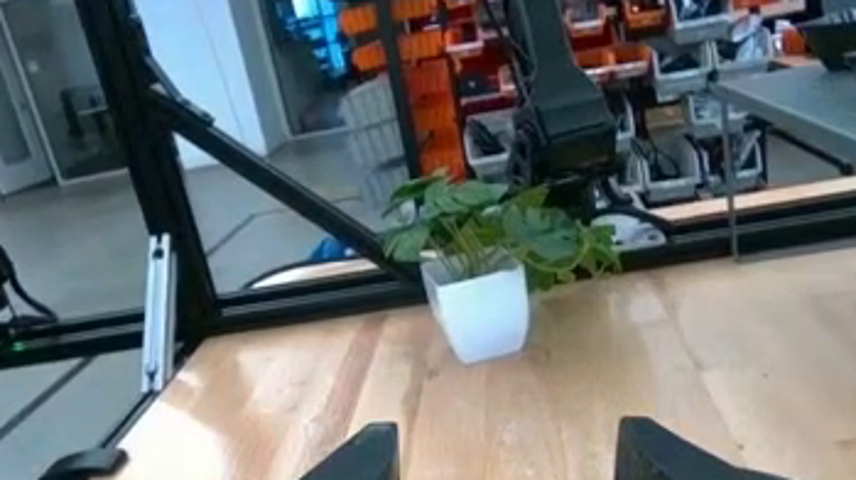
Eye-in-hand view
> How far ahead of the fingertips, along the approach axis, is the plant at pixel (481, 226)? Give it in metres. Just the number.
0.440
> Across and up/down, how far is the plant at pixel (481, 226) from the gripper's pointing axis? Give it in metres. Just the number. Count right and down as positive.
0.029, 0.079
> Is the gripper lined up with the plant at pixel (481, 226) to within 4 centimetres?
No.
